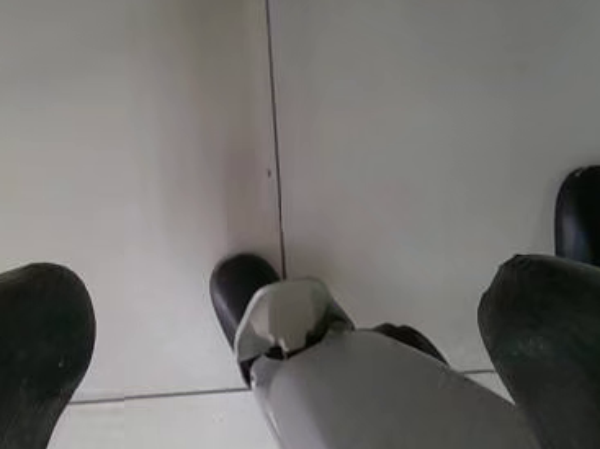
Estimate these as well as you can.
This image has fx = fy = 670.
* **lens-to-point column 76, row 293 distance:** 4 inches.
* **depth reading for point column 197, row 289:** 26 inches.
* **point column 286, row 98 range from camera:** 26 inches.
* **point column 286, row 98–point column 257, row 175 distance:** 3 inches.
* **point column 257, row 175 camera depth:** 26 inches.
* **point column 123, row 214 depth (from camera):** 25 inches.
* **point column 576, row 332 depth value:** 3 inches.
* **point column 123, row 214 to point column 197, row 289 straight line:** 4 inches.
